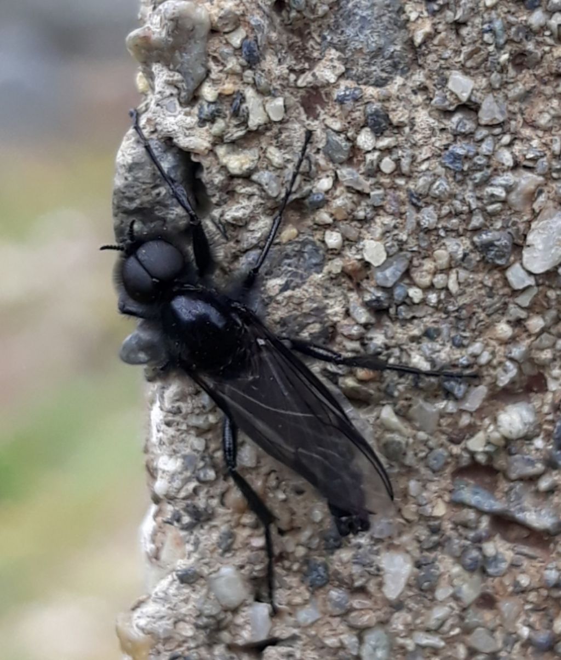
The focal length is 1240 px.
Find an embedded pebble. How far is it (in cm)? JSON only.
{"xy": [395, 573], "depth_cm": 3.7}
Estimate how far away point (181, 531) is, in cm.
3.8
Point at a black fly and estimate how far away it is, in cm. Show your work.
Position in the image: (252, 368)
Endpoints: (133, 111), (367, 526)
Span in pixels = √((367 - 133)² + (526 - 111)²) = 476 px
Physical span ≈ 1.5 cm
Depth = focal length · physical span / span in pixels = 1240 · 1.5 / 476 = 3.9 cm
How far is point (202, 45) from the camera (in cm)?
3.6
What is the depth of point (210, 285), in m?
0.041
